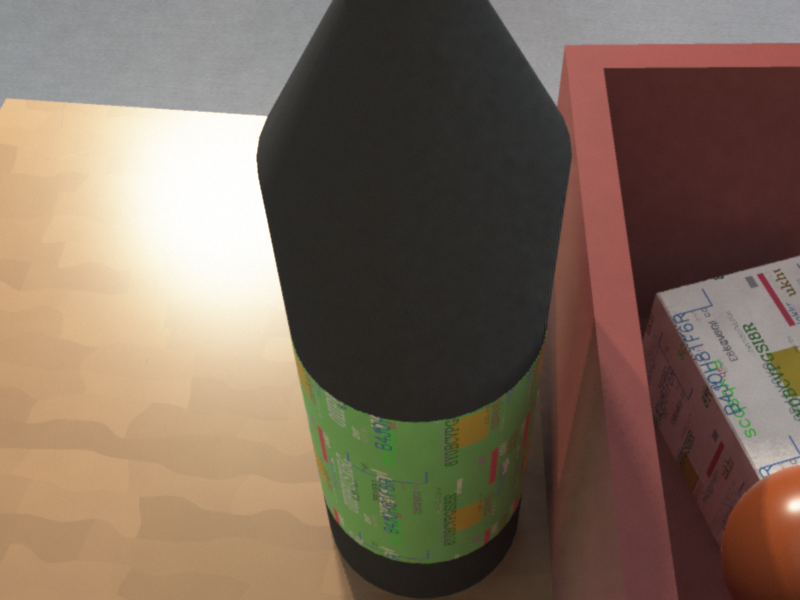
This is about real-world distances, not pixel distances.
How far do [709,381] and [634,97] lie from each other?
12.1 centimetres

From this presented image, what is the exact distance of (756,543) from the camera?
0.334 meters

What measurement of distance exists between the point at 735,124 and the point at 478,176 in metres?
0.206

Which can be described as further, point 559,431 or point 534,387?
point 559,431

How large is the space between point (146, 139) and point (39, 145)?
65mm

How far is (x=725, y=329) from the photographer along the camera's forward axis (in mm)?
437

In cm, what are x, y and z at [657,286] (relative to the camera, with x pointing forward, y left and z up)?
(50.5, -12.7, 0.7)

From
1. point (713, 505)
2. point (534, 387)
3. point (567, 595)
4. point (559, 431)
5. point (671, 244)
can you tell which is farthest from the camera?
point (671, 244)

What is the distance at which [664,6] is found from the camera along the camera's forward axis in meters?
2.061

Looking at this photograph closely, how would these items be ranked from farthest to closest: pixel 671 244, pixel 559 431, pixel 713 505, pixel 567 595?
pixel 671 244 > pixel 713 505 > pixel 559 431 > pixel 567 595

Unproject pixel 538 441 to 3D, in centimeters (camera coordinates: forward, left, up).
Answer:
(49.0, -6.6, -6.8)

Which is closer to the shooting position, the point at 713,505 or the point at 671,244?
the point at 713,505

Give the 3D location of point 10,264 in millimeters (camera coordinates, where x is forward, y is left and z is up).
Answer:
(565, 216, 20)

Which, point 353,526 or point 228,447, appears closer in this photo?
point 353,526

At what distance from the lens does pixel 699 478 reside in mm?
455

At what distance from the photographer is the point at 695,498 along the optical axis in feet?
1.527

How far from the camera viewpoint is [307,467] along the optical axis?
0.486 meters

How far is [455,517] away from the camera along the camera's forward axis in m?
0.383

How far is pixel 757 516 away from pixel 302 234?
18.4cm

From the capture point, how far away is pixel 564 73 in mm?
404

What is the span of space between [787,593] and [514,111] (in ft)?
0.600

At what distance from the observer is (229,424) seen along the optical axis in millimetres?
501

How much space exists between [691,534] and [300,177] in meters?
0.284
